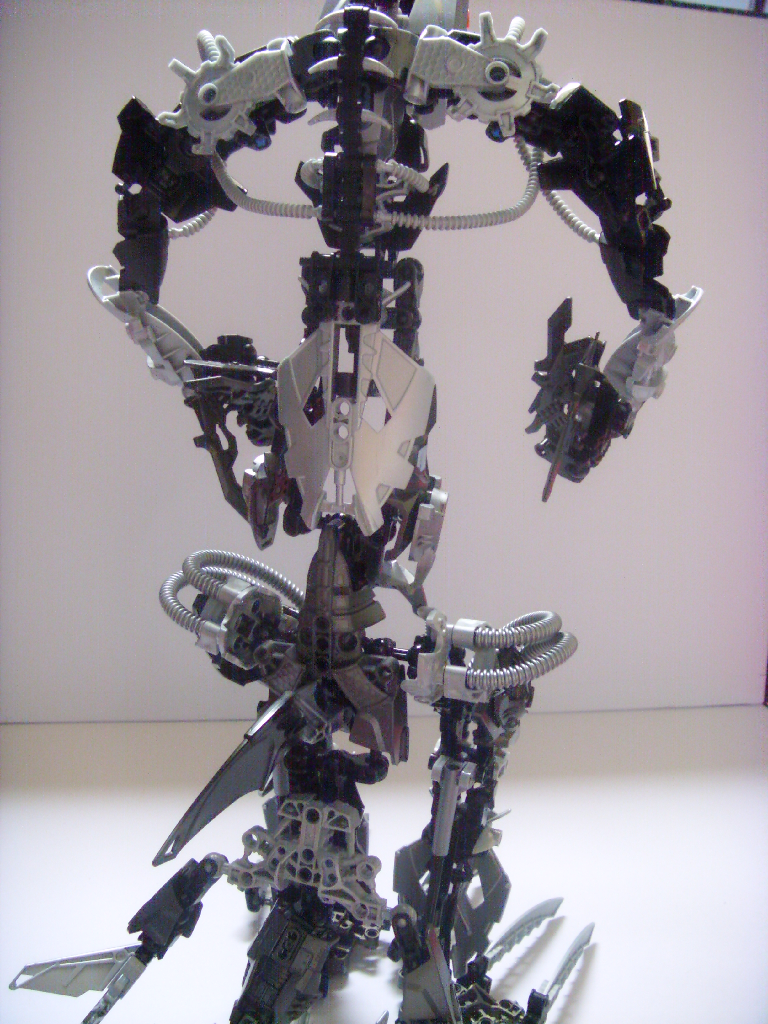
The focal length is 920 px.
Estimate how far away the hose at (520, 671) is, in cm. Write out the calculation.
Endpoints: (466, 687), (577, 642)
Physical span ≈ 4.8 cm
Apparent span = √((577 - 466)² + (687 - 642)²) = 120 px
Depth = focal length × physical span / apparent span = 920 × 4.8 / 120 = 36.8 cm
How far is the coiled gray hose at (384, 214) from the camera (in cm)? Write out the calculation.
Endpoints: (223, 190), (539, 179)
Physical span ≈ 11.4 cm
Apparent span = √((539 - 223)² + (190 - 179)²) = 316 px
Depth = focal length × physical span / apparent span = 920 × 11.4 / 316 = 33.2 cm
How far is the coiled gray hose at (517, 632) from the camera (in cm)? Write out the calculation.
Endpoints: (474, 643), (561, 621)
Physical span ≈ 3.6 cm
Apparent span = √((561 - 474)² + (643 - 621)²) = 90 px
Depth = focal length × physical span / apparent span = 920 × 3.6 / 90 = 36.8 cm
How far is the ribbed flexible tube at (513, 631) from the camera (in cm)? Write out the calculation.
Endpoints: (474, 643), (561, 621)
Physical span ≈ 3.6 cm
Apparent span = √((561 - 474)² + (643 - 621)²) = 90 px
Depth = focal length × physical span / apparent span = 920 × 3.6 / 90 = 36.8 cm
